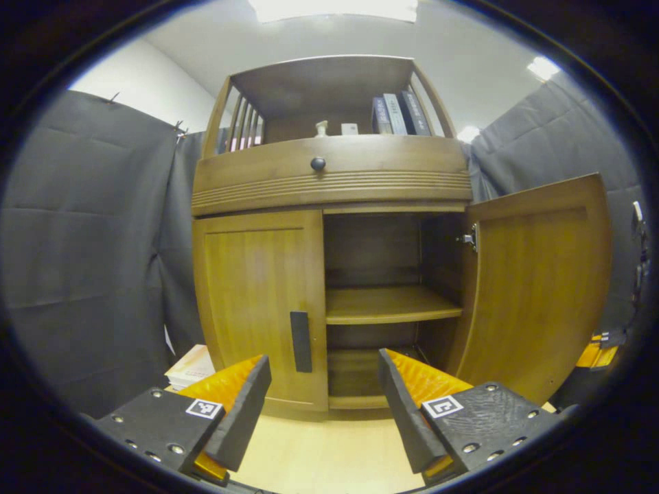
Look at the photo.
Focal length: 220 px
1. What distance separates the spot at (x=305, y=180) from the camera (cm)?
38.2cm.
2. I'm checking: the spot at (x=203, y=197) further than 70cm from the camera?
no
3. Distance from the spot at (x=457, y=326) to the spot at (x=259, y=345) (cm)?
That's roughly 42.7cm.
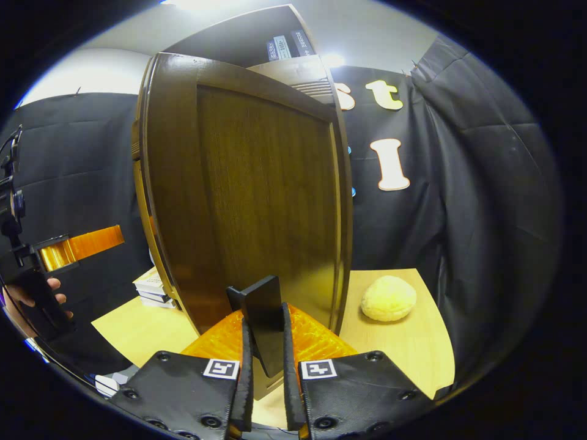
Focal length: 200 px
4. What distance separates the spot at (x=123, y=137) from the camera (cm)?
62.4cm.
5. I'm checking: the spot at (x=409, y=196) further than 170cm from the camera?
no
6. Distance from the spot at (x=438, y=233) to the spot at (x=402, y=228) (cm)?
That's roughly 20.2cm.
